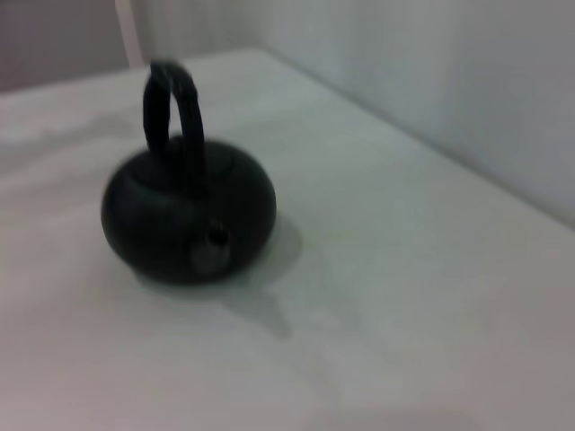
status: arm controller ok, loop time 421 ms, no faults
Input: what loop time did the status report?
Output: 421 ms
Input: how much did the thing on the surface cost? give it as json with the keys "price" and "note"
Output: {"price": null, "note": "can't tell the price from a photo"}
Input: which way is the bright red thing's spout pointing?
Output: the thing with the spout is black, not red, and its spout points roughly toward the camera.
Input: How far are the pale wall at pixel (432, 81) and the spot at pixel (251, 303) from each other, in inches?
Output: 10.9 inches
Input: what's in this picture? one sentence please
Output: a blurry shot of a round black teapot with a tall looped handle, sitting on a pale surface next to a light wall.
